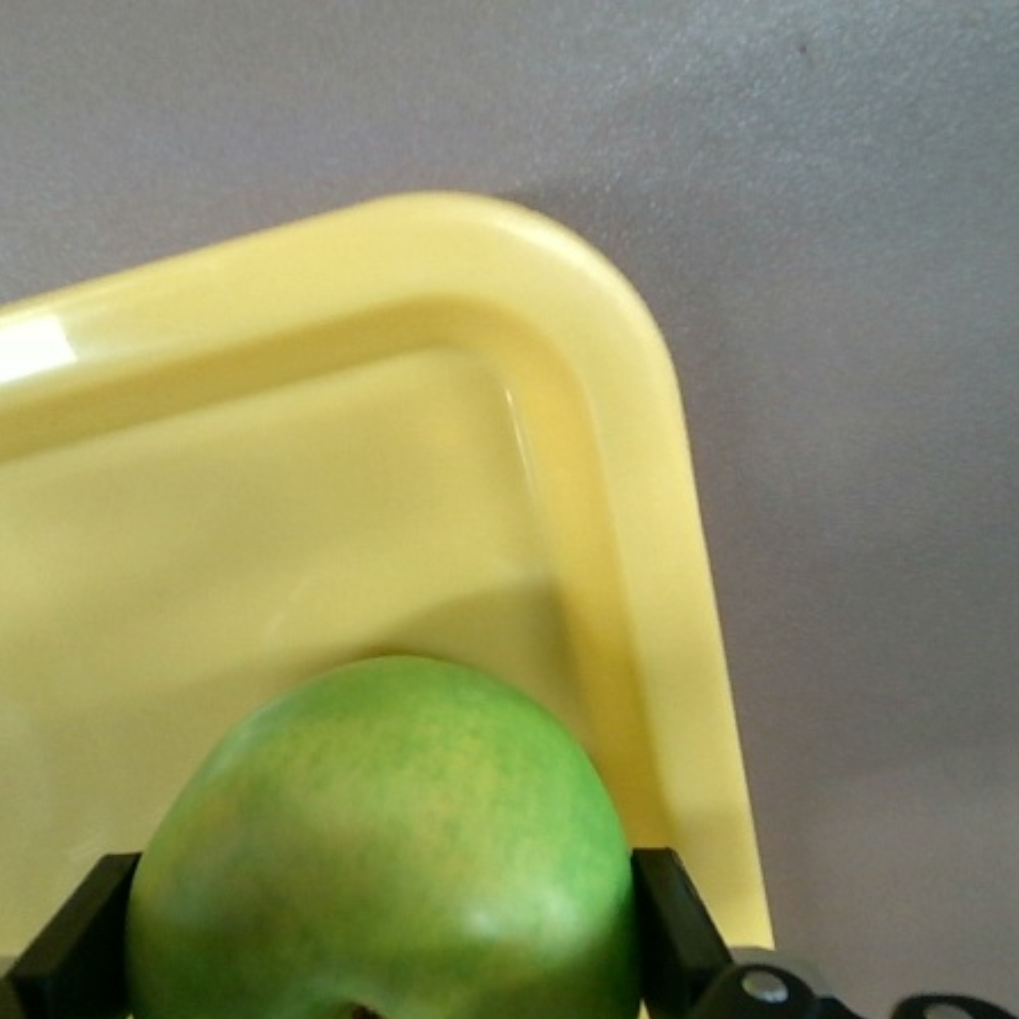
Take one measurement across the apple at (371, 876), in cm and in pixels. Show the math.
True size ≈ 7.3 cm
Edge pixels: (135, 876), (629, 876)
Size in the image = 629 - 135 = 494 px
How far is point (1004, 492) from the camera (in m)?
0.163
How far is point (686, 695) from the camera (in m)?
0.145
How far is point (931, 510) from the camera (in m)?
0.164
